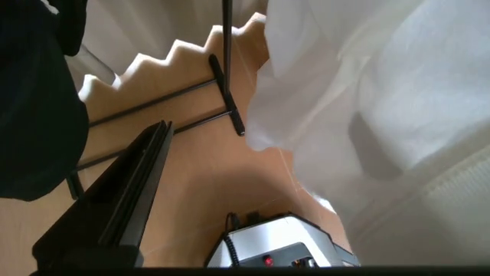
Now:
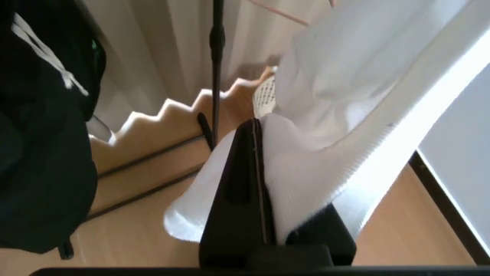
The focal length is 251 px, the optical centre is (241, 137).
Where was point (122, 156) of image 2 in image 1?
[129, 100]
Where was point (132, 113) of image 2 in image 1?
[138, 55]
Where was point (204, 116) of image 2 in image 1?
[216, 57]
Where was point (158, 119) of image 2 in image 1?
[167, 62]
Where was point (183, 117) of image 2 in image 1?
[194, 60]
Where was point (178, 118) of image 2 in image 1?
[189, 61]
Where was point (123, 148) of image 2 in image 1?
[128, 92]
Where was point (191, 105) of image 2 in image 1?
[202, 45]
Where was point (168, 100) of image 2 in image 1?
[177, 41]
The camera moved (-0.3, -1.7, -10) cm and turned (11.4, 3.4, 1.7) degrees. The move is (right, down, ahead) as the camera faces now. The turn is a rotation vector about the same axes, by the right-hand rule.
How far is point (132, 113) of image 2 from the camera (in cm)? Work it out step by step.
Same point in image 1: (138, 55)
Lens distortion: small
Corrected for the turn = (138, 55) rotated by (-11.4, -3.4, -1.7) degrees = (123, 109)
Disparity in x = 123 − 132 = -9 px, too small to triangulate
Depth ≈ 123.1 cm
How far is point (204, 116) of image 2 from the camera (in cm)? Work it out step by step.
Same point in image 1: (216, 57)
Lens distortion: small
Corrected for the turn = (216, 57) rotated by (-11.4, -3.4, -1.7) degrees = (201, 110)
Disparity in y = 110 − 116 = -6 px, too small to triangulate
Depth ≈ 132.5 cm
